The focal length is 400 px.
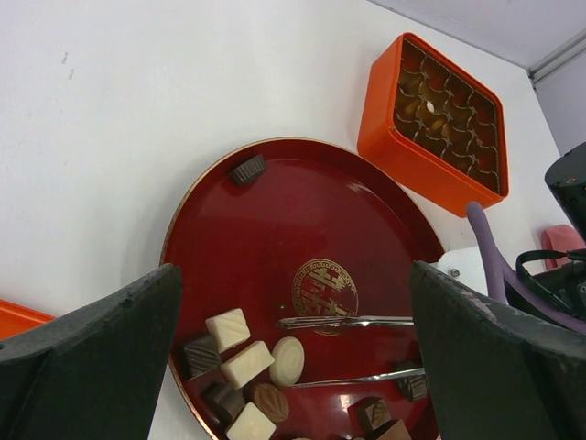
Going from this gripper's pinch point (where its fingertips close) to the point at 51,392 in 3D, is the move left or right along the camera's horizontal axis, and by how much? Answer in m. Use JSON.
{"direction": "left", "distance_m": 0.044}

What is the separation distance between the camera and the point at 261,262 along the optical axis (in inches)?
13.31

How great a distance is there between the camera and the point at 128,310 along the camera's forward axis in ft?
0.334

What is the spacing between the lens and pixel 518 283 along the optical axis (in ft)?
0.805

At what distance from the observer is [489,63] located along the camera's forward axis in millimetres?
716

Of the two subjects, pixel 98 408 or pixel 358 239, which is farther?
pixel 358 239

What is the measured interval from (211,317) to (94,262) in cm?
9.2

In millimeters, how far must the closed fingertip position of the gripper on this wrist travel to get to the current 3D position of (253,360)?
164

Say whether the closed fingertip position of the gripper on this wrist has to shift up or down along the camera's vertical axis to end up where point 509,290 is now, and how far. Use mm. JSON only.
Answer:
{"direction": "down", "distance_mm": 25}

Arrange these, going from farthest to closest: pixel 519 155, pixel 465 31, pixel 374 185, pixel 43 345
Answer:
1. pixel 465 31
2. pixel 519 155
3. pixel 374 185
4. pixel 43 345

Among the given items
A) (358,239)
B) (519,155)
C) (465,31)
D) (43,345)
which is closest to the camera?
(43,345)

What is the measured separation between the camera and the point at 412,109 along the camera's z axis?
47.4 cm

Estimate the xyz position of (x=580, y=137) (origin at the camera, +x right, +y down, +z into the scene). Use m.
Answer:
(0.559, -0.161, 0.752)

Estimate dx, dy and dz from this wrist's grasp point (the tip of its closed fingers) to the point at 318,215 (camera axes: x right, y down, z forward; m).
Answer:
(0.024, -0.023, 0.239)

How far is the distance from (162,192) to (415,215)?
264 millimetres

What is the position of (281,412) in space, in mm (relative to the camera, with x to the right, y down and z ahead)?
(-8, 138, 283)

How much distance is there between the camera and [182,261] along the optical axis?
305 millimetres

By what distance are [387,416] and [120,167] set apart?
29.6 cm

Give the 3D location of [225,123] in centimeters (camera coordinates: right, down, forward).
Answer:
(-6.5, -9.3, 38.2)

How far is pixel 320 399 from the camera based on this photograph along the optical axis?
315 mm

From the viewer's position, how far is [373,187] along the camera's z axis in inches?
17.02

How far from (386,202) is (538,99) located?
0.614 m

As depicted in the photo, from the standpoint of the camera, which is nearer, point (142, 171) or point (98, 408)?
point (98, 408)

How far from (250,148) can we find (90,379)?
28.5 cm

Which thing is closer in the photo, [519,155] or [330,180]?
[330,180]

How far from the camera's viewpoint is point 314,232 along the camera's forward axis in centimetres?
37.7

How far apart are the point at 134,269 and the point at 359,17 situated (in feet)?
1.563
